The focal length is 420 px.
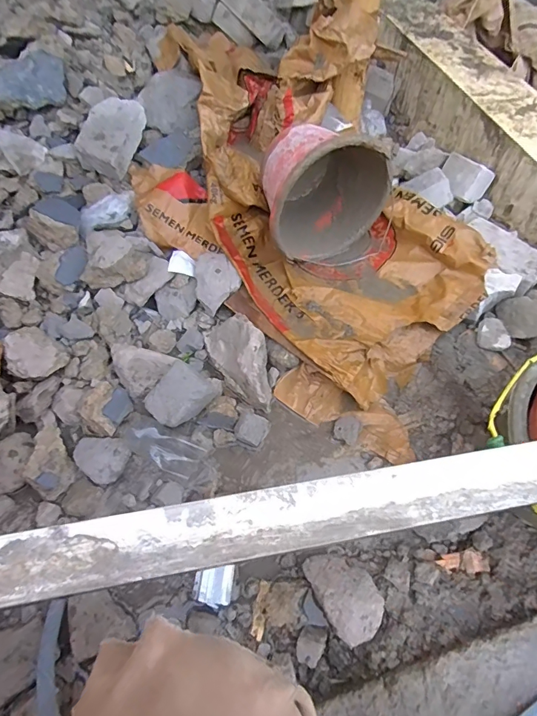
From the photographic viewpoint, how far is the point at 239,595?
595mm

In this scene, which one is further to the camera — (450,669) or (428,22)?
(428,22)

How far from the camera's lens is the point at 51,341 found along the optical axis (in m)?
0.75

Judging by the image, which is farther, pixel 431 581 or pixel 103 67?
pixel 103 67

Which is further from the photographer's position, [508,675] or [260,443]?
[260,443]

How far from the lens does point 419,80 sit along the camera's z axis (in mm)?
1100

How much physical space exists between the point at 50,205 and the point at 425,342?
0.82 m

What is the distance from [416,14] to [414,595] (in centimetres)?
143.7

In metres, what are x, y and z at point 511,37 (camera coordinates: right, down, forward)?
(0.757, -0.998, 1.297)

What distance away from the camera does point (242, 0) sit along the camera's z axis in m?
1.08

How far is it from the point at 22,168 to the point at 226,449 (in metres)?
0.75

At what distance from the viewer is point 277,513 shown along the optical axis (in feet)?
1.11

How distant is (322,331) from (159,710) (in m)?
0.63

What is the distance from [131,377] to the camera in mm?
737

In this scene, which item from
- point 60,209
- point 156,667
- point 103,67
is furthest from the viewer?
point 103,67

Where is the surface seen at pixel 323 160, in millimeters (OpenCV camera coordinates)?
(117, -418, 883)

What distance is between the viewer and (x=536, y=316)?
78.1 centimetres

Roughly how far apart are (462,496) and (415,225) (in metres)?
0.62

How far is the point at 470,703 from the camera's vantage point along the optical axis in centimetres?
49.4

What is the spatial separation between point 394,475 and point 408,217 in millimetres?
635

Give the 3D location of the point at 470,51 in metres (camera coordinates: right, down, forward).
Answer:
(0.514, -0.781, 1.063)

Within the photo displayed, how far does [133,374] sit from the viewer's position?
0.74m

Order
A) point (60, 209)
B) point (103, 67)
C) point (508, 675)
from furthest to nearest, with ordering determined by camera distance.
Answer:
point (103, 67), point (60, 209), point (508, 675)
